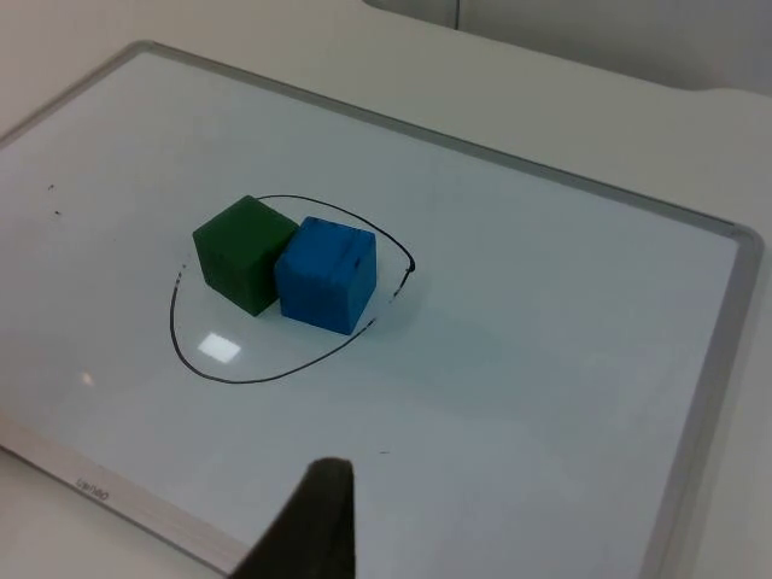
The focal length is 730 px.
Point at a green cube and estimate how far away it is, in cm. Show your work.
Pixel: (245, 252)
Edge pixels: (218, 291), (272, 210)
Size in the image = sqrt((272 - 218)^2 + (291 - 210)^2) = 97 px
True size ≈ 6.5 cm
Depth = focal length * true size / size in the image = 730 * 6.5 / 97 = 48.9 cm
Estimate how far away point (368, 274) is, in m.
0.471
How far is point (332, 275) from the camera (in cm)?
44.0
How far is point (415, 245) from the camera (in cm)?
52.9
